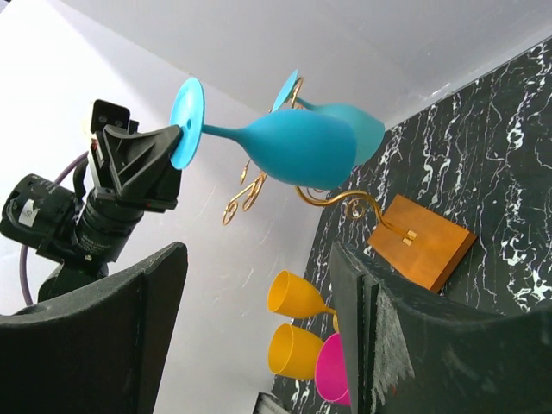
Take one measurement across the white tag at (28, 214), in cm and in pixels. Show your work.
Actual span ≈ 2.5 cm
Edges: (24, 224), (34, 202)
Apparent span = sqrt((34 - 24)^2 + (224 - 202)^2) = 24 px
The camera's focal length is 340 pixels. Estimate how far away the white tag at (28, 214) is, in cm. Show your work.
Distance from the camera = focal length * actual span / apparent span = 340 * 2.5 / 24 = 35.4 cm
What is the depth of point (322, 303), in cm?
67.4
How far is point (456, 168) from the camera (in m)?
0.609
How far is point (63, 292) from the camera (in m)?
0.365
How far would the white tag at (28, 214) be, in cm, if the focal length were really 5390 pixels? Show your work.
Distance from the camera = focal length * actual span / apparent span = 5390 * 2.5 / 24 = 561.5 cm
